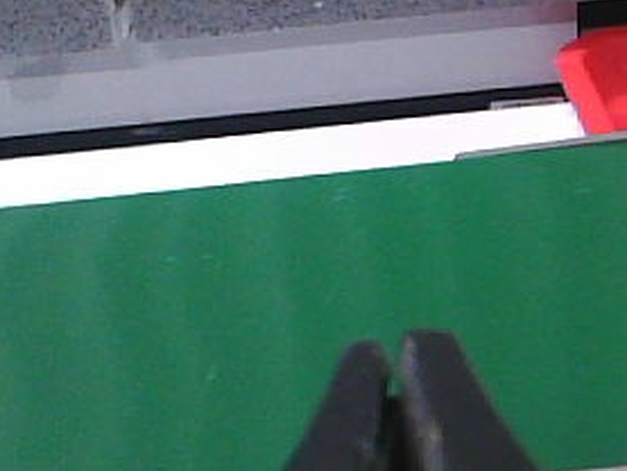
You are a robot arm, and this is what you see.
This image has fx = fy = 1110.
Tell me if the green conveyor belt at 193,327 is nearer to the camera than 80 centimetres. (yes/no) yes
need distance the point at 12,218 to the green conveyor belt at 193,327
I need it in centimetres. 9.8
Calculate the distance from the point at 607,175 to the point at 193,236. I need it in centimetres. 13.5
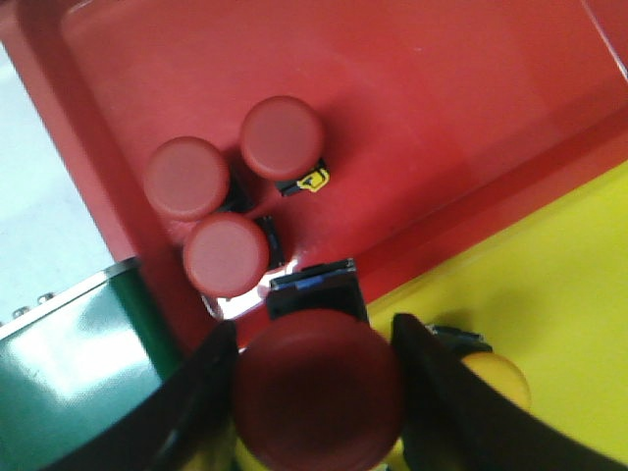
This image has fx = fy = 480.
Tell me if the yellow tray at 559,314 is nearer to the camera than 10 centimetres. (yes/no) no
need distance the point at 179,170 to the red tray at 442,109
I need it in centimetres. 16.2
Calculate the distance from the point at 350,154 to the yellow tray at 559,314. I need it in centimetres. 15.5
